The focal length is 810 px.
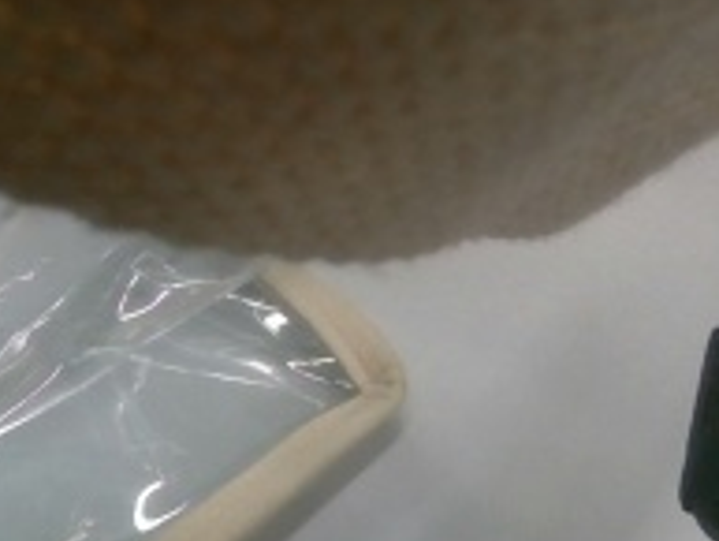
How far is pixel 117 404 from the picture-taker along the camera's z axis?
0.15 metres

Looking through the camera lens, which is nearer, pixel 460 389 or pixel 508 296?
pixel 460 389

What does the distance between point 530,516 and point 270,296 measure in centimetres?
7.0

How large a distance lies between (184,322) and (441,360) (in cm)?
6.1

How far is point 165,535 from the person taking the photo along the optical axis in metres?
0.13

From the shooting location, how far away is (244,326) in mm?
170

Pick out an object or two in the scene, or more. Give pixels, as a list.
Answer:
- knitted sleeve [191,35]

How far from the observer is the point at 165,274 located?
0.563ft

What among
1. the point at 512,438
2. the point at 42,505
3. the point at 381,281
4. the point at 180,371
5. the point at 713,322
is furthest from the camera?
the point at 713,322

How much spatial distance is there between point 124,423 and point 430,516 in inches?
2.48

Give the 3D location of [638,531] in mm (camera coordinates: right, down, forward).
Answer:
(57, 54, 175)

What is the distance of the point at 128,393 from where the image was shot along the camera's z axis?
155 millimetres

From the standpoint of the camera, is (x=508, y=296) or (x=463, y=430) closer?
(x=463, y=430)

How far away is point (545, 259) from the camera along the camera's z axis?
9.06 inches

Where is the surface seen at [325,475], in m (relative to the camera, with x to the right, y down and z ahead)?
(-0.007, 0.040, 0.158)

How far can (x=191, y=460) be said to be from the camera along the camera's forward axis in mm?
149

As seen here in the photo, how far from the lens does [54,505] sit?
0.441ft

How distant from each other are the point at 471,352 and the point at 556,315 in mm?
31
